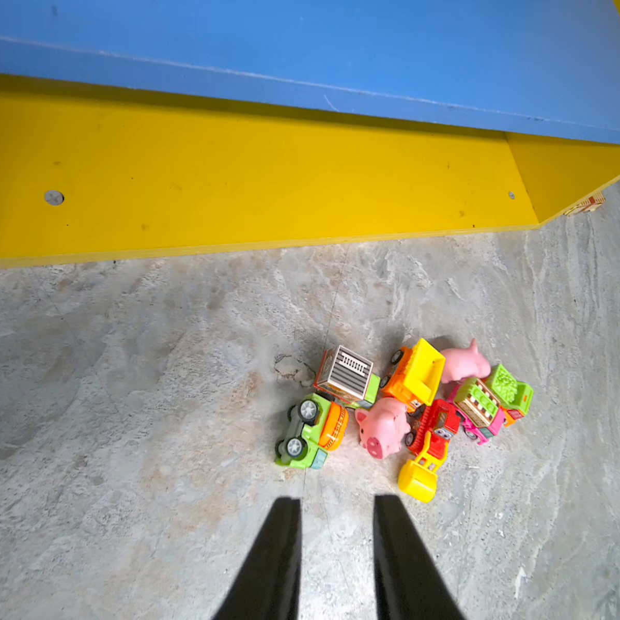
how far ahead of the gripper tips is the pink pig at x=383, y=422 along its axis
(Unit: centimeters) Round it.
12 cm
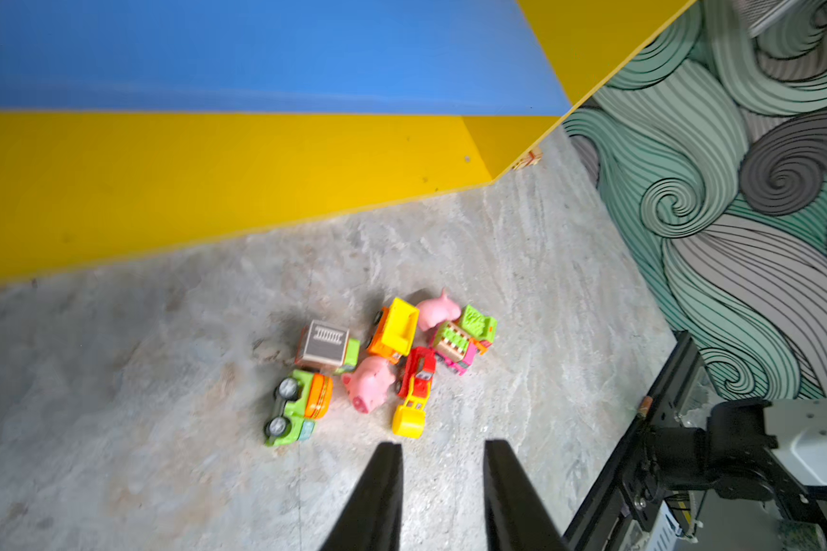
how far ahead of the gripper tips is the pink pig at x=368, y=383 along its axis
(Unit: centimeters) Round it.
12 cm
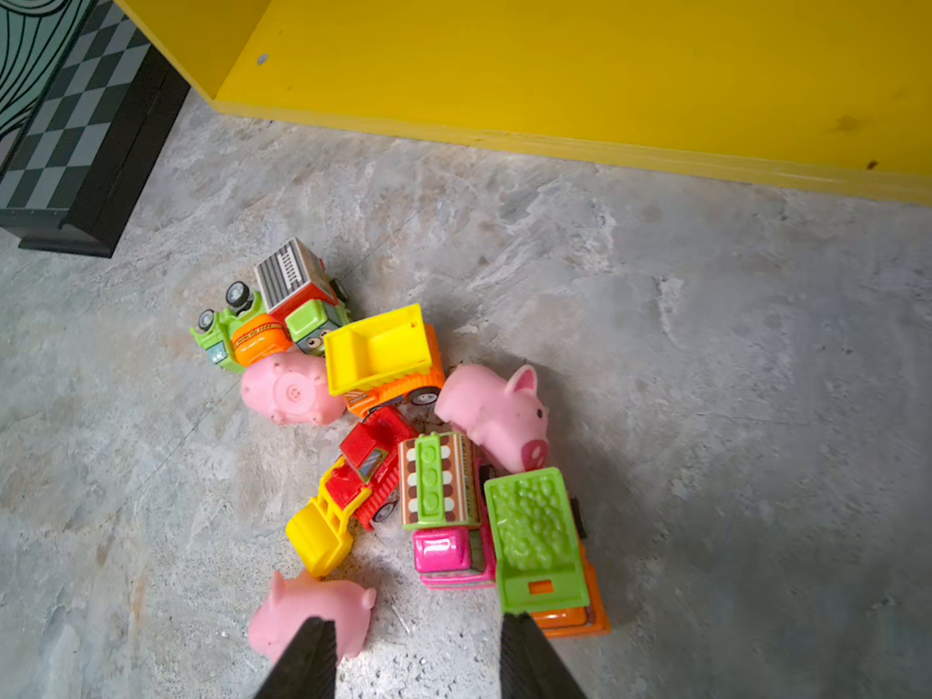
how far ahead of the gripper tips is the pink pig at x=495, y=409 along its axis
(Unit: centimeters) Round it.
6 cm
